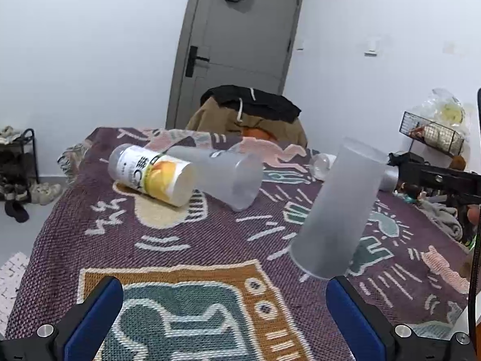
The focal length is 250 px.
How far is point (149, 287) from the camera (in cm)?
20.7
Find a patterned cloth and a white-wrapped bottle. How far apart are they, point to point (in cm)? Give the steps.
Patterned cloth: pixel (224, 343), depth ≈ 17.2 cm
White-wrapped bottle: pixel (167, 178), depth ≈ 30.8 cm
Gap across the image ≈ 15.6 cm
Depth gap = 30.8 − 17.2 = 13.6 cm
Straight-line distance = √(gap across the image² + depth gap²) = √(15.6² + 13.6²) = 20.7 cm
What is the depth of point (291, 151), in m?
0.658
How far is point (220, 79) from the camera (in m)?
1.665
